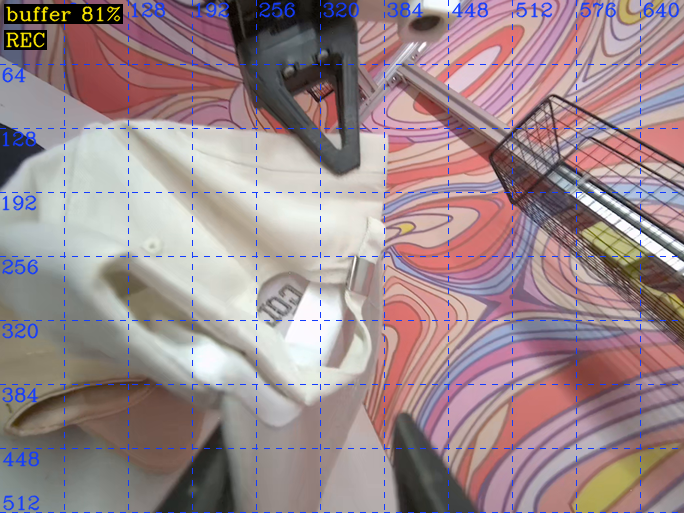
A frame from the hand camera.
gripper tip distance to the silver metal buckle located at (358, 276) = 11.1cm
